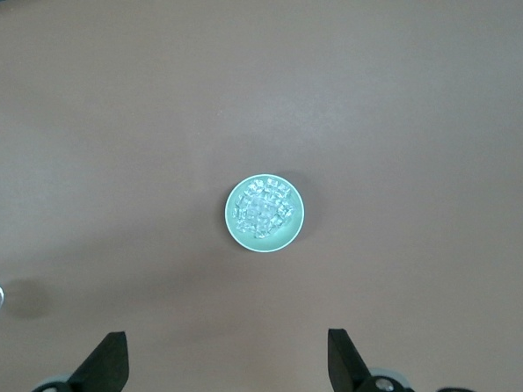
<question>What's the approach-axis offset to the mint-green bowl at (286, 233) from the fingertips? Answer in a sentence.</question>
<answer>Along the tool axis, the mint-green bowl at (286, 233) sits beyond the tool tip by 43.8 cm.</answer>
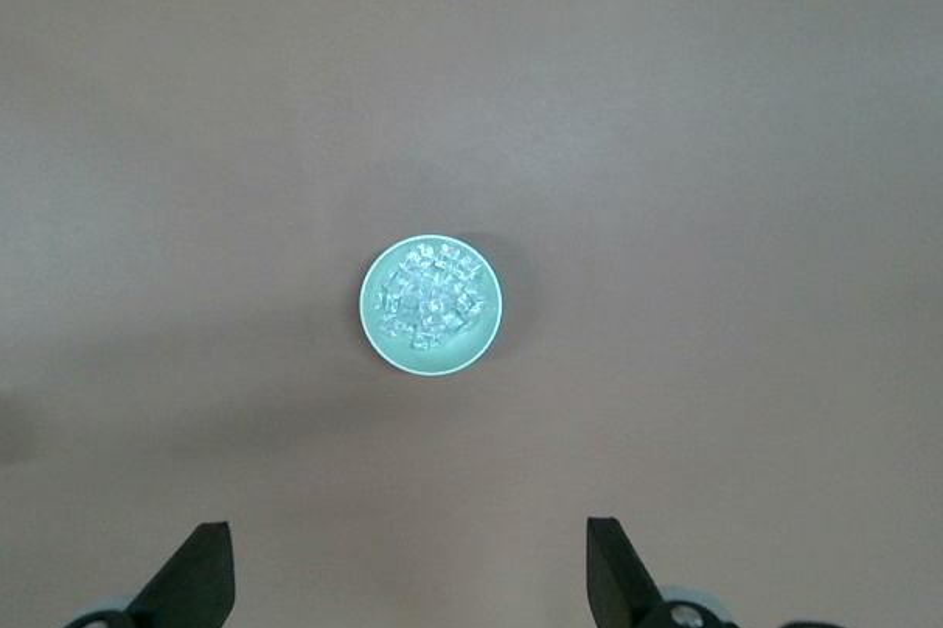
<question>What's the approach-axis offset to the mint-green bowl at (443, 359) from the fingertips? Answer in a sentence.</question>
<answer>Along the tool axis, the mint-green bowl at (443, 359) sits beyond the tool tip by 43.2 cm.</answer>
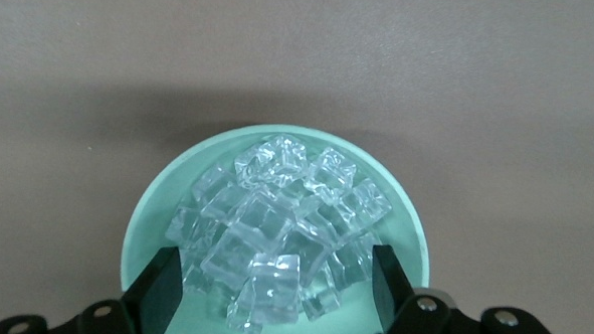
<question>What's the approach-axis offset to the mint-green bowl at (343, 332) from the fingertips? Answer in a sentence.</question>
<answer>Along the tool axis, the mint-green bowl at (343, 332) sits beyond the tool tip by 2.2 cm.</answer>
